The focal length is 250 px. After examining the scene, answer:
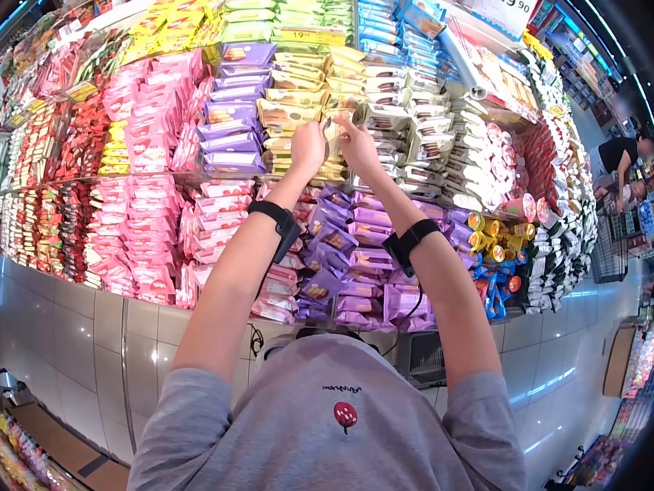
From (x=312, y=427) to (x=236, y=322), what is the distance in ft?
0.45

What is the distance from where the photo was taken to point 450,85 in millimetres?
445

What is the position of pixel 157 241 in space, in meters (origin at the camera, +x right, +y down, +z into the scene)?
(-0.352, -0.009, 0.439)

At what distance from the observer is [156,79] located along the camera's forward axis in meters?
0.37

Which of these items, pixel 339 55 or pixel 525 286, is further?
pixel 525 286

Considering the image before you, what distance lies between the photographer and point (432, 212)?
506 millimetres

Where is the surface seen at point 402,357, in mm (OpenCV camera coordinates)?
(467, 670, 1362)

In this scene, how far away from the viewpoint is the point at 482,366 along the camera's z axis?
20.6 cm

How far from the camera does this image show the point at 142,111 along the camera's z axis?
0.36 meters

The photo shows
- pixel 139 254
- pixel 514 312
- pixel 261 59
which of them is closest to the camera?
pixel 261 59

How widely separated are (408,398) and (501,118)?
2.660ft

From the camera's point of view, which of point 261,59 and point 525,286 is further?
point 525,286

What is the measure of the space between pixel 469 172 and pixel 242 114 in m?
0.57

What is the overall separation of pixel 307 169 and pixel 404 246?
18.3 cm

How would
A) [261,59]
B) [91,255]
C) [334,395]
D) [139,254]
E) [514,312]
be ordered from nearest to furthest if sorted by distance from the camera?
[334,395] < [261,59] < [139,254] < [91,255] < [514,312]

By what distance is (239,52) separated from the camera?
1.227ft

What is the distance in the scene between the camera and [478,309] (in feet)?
0.79

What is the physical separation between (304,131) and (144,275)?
1.470ft

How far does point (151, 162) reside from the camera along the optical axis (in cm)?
40.6

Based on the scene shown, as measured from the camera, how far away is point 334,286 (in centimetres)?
50.0

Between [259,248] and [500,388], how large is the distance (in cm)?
30.9

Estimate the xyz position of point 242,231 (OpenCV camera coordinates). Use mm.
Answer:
(-102, -17, 293)
